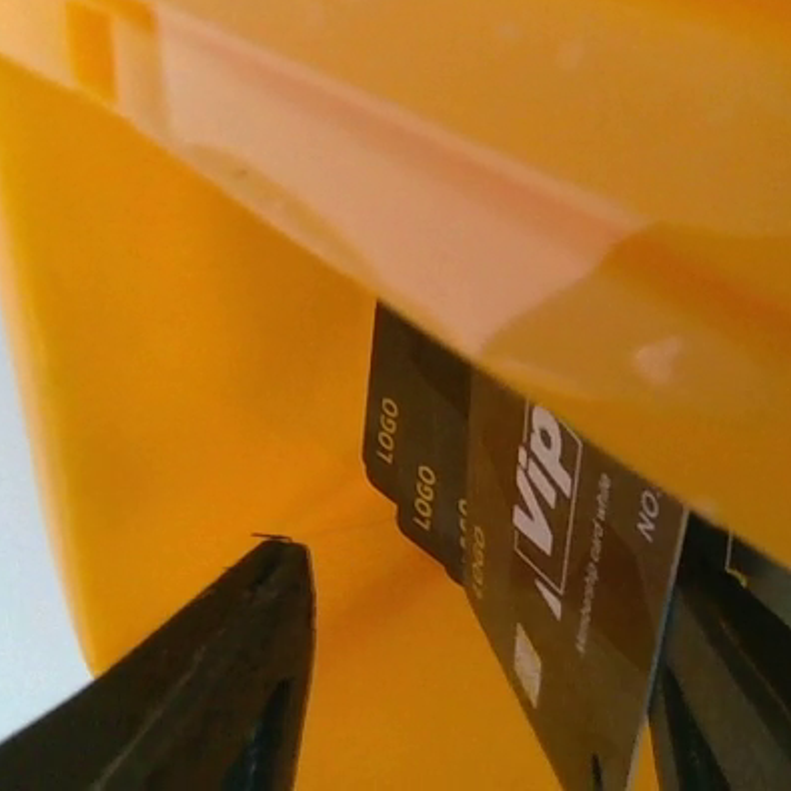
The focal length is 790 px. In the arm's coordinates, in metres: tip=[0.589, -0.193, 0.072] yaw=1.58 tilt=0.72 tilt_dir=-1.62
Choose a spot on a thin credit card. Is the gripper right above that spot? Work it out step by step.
Thin credit card: at (573, 539)
Going straight down, the gripper lands at: (540, 531)
Gap right in the picture ≈ 0.006 m
Gap up in the picture ≈ 0.003 m
Picture right, in the arm's axes = (cos(yaw), sin(yaw)) = (cos(1.58), sin(1.58)) = (-0.009, 1.000)
Picture up, in the arm's axes = (-sin(yaw), cos(yaw)) = (-1.000, -0.009)
Move = gap right * picture right + gap up * picture up = 0.006 * (-0.009, 1.000) + 0.003 * (-1.000, -0.009) = (-0.003, 0.006) m
Goal = tip + move = (0.589, -0.193) + (-0.003, 0.006) = (0.586, -0.187) m
Length of the move = sqrt((-0.003)^2 + 0.006^2) = 0.007 m
Lined up (within 0.02 m)? 0.007 < 0.02, so yes
